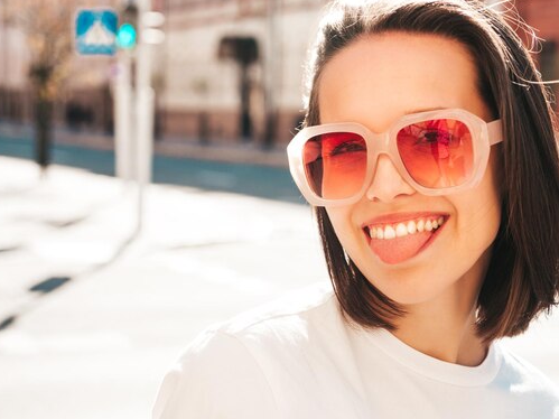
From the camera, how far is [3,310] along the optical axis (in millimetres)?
8315

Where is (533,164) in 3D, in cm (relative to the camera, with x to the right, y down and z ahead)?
(46, -8, 191)

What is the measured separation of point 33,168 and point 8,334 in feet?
71.1

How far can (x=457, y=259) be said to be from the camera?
6.17 ft

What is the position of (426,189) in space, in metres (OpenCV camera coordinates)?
(0.26, -0.03, 1.82)

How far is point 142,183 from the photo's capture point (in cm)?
1506

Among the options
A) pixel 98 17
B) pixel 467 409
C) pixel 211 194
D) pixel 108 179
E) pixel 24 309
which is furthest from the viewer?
pixel 108 179

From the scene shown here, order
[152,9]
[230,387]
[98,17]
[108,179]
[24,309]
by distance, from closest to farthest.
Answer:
[230,387]
[24,309]
[98,17]
[108,179]
[152,9]

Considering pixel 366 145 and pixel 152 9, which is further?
pixel 152 9

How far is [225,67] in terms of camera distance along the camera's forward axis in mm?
50131

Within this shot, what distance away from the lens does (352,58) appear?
181 cm

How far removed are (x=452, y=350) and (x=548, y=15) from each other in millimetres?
31931

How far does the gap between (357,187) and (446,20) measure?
1.08ft

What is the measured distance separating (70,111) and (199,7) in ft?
47.1

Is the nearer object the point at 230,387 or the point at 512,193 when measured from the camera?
the point at 230,387

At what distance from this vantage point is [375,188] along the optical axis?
72.1 inches

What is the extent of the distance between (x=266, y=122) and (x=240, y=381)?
42.6 meters

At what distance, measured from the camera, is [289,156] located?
6.59ft

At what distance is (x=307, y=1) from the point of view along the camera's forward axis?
43581mm

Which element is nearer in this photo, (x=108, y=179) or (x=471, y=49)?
(x=471, y=49)

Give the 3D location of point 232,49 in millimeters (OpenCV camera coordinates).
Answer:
(-2103, -7136, 46659)

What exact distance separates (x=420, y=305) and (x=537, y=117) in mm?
409

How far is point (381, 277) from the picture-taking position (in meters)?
1.84
